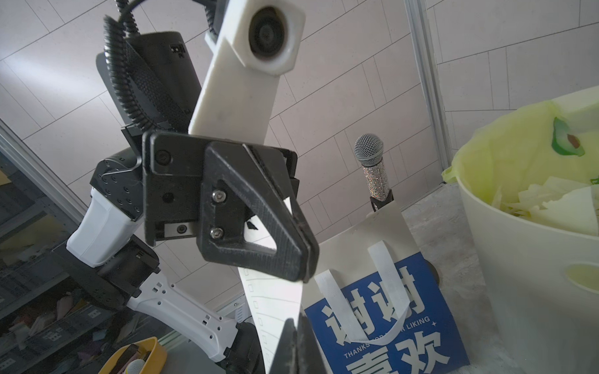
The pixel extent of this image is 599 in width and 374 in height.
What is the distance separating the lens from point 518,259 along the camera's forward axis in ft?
0.673

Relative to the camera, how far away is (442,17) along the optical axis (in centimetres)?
56.1

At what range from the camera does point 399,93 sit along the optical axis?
0.677 m

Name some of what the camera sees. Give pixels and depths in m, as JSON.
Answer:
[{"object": "silver-headed microphone", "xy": [369, 152], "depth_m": 0.388}]

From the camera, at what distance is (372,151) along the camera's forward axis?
1.267 ft

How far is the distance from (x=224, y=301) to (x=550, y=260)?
835 millimetres

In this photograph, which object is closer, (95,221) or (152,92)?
(152,92)

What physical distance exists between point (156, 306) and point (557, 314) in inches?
20.71

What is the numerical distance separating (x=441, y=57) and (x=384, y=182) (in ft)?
1.363

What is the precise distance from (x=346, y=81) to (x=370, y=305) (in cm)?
54.4

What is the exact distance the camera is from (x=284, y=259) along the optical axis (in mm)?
98

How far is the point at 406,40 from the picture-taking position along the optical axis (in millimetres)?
641

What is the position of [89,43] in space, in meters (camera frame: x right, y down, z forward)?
(-0.478, -0.304, 0.515)

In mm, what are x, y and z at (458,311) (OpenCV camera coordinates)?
(310, 228, 423)

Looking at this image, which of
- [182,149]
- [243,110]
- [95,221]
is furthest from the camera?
[95,221]

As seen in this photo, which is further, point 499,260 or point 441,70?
point 441,70

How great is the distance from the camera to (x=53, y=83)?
0.516m

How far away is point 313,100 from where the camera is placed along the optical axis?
0.642 metres
